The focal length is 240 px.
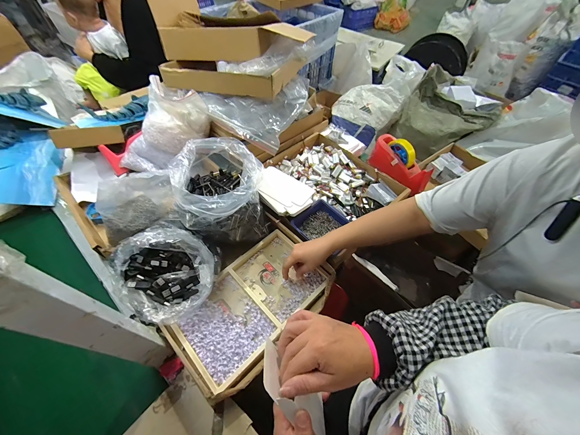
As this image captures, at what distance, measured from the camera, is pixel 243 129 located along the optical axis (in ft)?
2.269

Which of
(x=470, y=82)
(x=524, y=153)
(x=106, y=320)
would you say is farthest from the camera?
(x=470, y=82)

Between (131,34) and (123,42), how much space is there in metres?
0.059

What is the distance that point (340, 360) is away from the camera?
0.870 feet

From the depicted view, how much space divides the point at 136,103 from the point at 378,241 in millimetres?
942

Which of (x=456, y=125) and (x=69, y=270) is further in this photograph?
(x=456, y=125)

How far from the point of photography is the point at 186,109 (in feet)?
2.264

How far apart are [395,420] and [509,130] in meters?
1.615

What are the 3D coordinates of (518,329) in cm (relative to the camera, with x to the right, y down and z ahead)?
(23.9, 11.6, 25.5)

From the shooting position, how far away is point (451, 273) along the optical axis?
1075 millimetres

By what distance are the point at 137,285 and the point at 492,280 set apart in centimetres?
77.0

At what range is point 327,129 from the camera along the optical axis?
0.917 metres

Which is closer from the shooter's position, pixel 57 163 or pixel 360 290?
pixel 57 163

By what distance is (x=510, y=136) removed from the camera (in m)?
1.290

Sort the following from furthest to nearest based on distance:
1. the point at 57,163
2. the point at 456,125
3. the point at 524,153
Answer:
the point at 456,125, the point at 57,163, the point at 524,153

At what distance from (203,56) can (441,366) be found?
0.939m

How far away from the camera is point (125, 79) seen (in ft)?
3.831

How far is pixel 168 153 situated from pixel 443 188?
28.24 inches

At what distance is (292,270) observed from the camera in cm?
59.5

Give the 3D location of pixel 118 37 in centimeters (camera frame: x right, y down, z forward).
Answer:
(-76.4, -80.1, 108.8)

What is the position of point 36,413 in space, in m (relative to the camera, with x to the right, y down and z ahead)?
(-0.463, 0.358, 0.446)

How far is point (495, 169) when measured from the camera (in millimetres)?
422

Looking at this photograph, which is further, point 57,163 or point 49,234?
point 57,163
